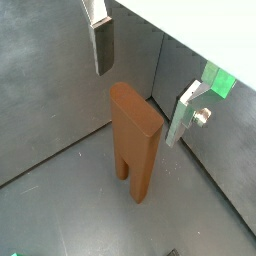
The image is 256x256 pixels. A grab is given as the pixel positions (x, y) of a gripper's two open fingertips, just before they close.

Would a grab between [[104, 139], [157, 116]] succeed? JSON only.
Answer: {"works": true}

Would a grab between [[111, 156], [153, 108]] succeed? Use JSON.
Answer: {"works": true}

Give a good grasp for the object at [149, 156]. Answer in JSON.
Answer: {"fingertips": [[99, 115], [167, 155]]}

